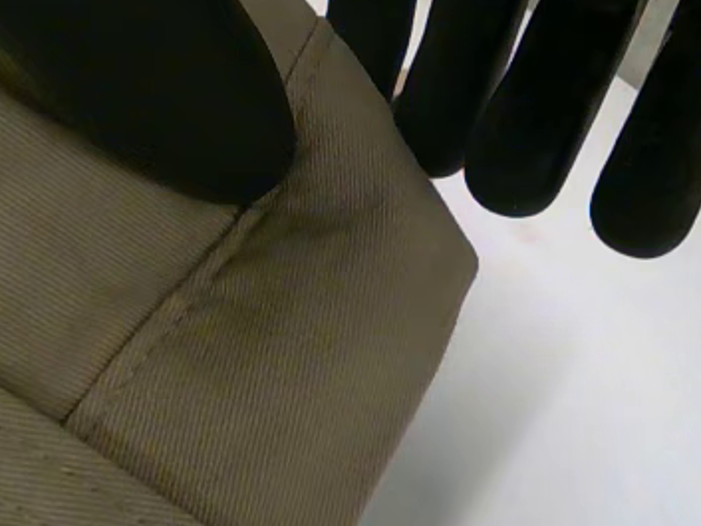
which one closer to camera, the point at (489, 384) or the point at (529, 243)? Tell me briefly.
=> The point at (489, 384), I think.
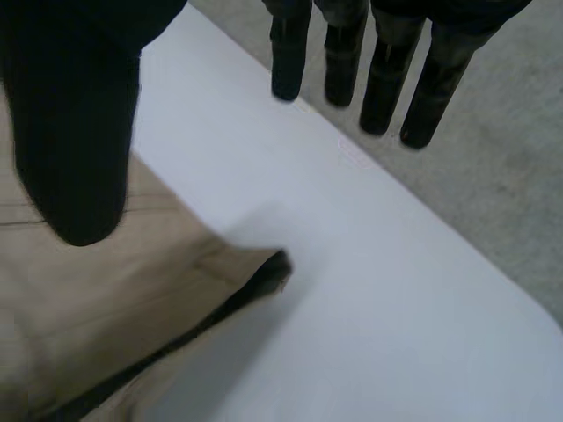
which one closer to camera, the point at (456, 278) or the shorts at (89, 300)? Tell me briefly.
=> The shorts at (89, 300), I think.
